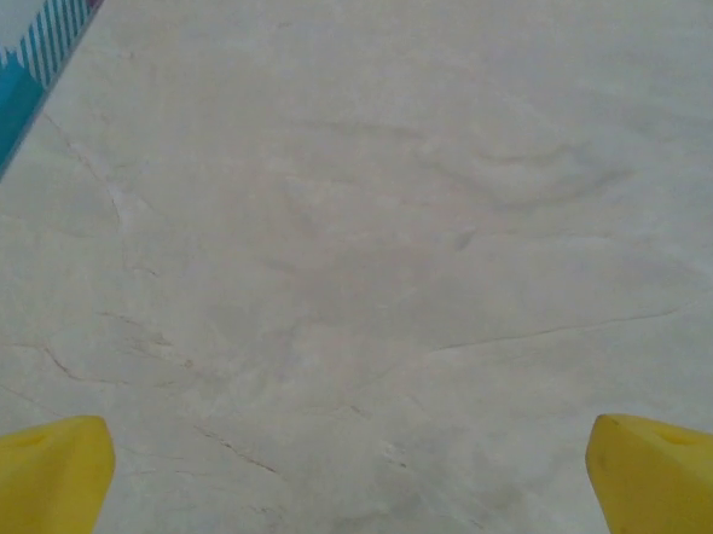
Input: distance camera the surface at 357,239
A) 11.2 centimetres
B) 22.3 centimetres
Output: B)
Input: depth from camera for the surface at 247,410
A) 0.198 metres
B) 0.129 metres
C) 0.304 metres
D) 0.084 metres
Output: A)
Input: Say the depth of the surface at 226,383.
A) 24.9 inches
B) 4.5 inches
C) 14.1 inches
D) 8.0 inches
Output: D)
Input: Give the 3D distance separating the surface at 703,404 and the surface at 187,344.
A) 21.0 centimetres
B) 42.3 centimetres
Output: A)
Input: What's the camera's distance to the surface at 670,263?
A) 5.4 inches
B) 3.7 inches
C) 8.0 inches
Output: C)
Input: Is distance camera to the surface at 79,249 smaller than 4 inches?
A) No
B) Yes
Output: A)
